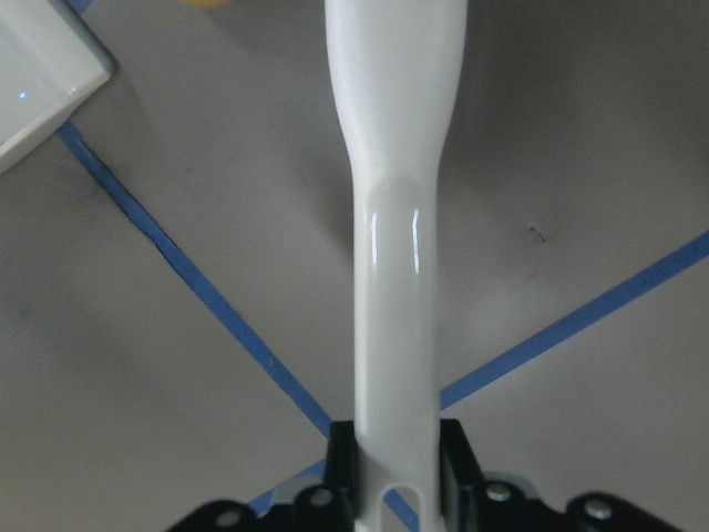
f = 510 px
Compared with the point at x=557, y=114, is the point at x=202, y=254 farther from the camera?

yes

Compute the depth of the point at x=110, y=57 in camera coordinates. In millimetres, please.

215 millimeters

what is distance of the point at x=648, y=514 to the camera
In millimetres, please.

104 millimeters

